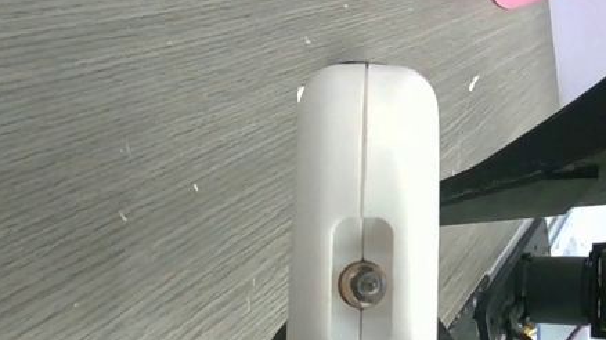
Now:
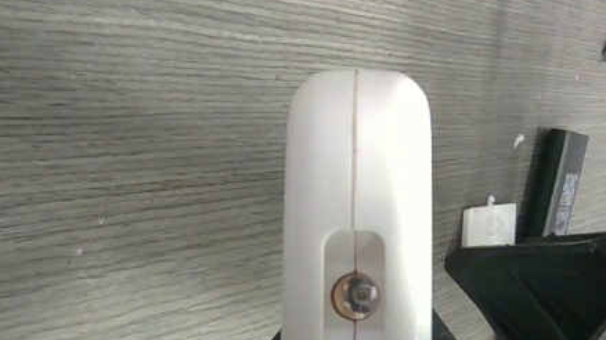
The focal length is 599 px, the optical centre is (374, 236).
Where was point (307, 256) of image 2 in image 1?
moved
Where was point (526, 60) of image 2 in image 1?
[272, 9]
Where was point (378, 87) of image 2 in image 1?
moved
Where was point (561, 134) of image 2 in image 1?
hidden
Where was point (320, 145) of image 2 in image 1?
moved
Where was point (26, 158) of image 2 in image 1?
out of view
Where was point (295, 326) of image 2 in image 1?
moved
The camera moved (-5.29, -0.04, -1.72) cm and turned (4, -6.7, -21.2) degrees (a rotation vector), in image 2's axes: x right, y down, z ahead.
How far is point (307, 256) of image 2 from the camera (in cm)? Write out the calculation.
Match in image 1: it moved, so can't triangulate
Estimated depth: about 7.7 cm
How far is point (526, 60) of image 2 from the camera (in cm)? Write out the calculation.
Match in image 1: (272, 9)
Lens distortion: small
With the camera's turn undone = (272, 9) rotated by (-4, 6.7, 21.2) degrees = (422, 48)
Parallax in x = 422 - 526 = -104 px
Pixels from centre = 422 - 374 = 48 px
Depth = (focal length * move right - pixels from centre * move ahead) / parallax = (599 * (-5.29) - 48 * (-1.72)) / (-104) = (-3168.71 - (-82.56)) / (-104) = -3086.15 / (-104) = 29.7 cm
